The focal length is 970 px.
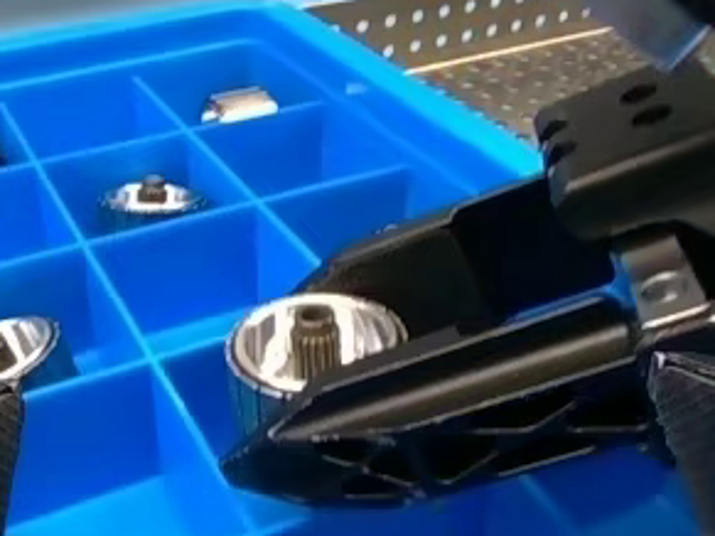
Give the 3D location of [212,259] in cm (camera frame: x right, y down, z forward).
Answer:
(-4.1, -0.2, 27.2)

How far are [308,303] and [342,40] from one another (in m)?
0.167

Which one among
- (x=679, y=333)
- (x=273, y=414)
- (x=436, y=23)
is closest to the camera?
(x=679, y=333)

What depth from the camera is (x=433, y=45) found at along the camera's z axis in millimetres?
481

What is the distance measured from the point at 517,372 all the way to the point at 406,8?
1.129 feet

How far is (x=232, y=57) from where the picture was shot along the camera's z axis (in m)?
0.367

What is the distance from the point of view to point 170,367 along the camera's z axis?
0.214 metres

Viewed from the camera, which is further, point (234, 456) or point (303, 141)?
point (303, 141)

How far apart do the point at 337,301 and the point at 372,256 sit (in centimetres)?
1.2

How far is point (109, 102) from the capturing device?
13.67 inches

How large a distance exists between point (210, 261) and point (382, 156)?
0.070 m

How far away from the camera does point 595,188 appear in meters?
0.150

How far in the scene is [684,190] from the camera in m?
0.148

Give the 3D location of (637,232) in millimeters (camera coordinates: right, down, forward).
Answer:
(41, -5, 150)

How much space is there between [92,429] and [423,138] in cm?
13.1

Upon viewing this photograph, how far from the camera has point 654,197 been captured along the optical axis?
0.489 ft

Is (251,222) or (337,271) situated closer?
(337,271)

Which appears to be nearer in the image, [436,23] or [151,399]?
[151,399]

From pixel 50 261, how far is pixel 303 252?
0.066 metres

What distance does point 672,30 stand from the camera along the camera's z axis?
0.141 metres

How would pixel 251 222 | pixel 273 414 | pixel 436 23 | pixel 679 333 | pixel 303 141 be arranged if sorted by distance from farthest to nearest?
pixel 436 23 → pixel 303 141 → pixel 251 222 → pixel 273 414 → pixel 679 333

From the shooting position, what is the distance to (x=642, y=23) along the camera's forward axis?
0.468 ft

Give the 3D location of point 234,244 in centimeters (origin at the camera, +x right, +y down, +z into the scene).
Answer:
(-3.5, -0.6, 27.4)
